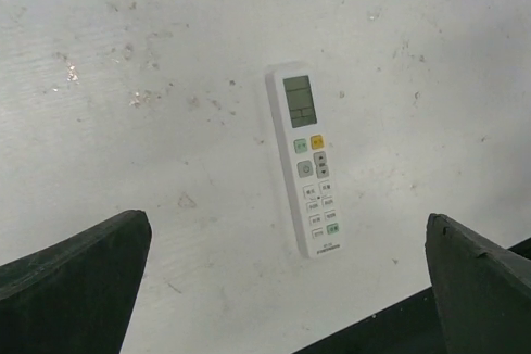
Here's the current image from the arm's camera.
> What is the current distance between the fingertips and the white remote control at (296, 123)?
22.0 centimeters.
